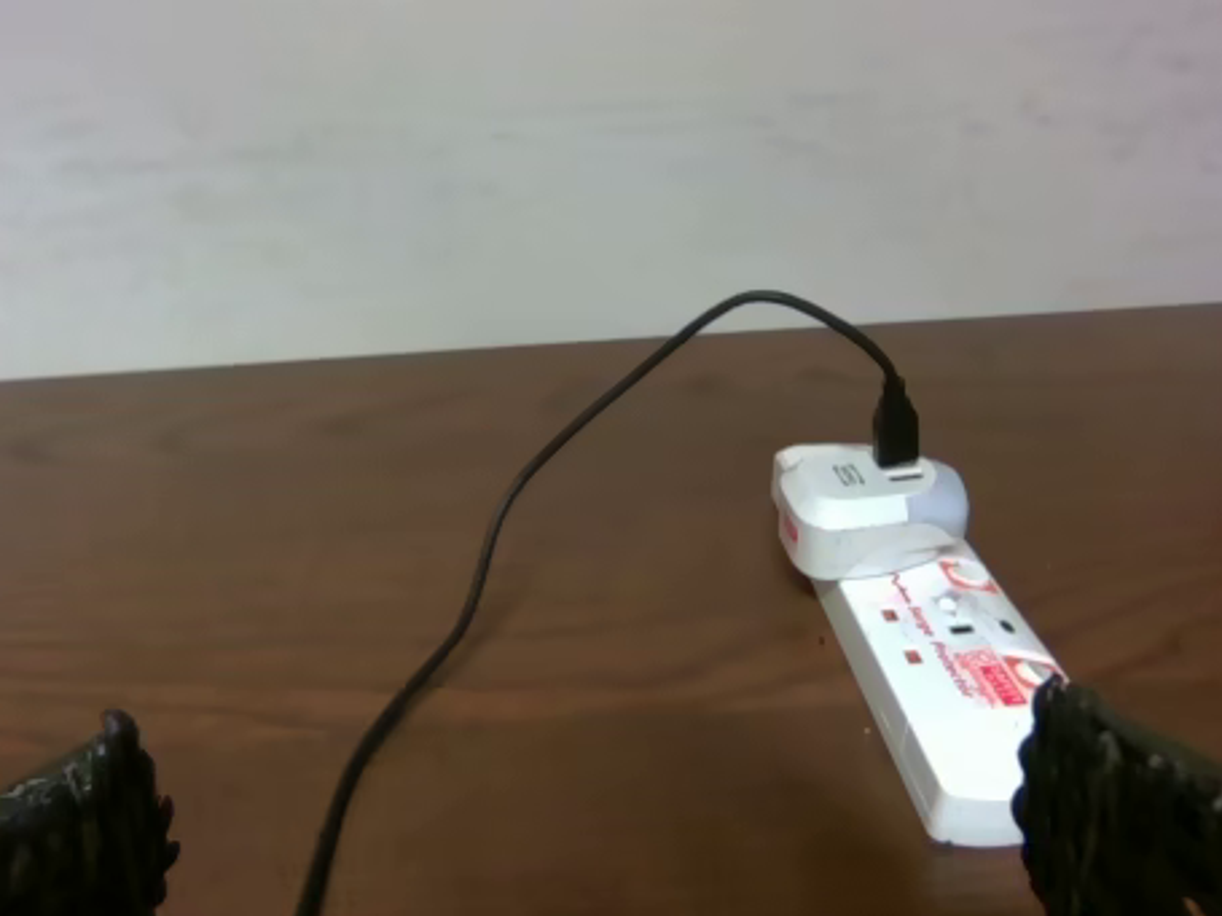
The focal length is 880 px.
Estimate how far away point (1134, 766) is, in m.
0.077
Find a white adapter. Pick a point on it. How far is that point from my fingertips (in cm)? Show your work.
Where the fingertips would meet: at (567, 799), depth ≈ 9.5 cm
White adapter: at (949, 659), depth ≈ 30.2 cm
Ahead = object depth - fingertip depth = 30.2 - 9.5 = 20.7 cm
Right of the fingertips ≈ 13.2 cm
Down from the fingertips ≈ 2.8 cm
Distance = √(ahead² + right² + down²) = √(20.7² + 13.2² + 2.8²) = 24.7 cm
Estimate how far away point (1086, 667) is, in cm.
33.1
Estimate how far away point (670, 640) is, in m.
0.357
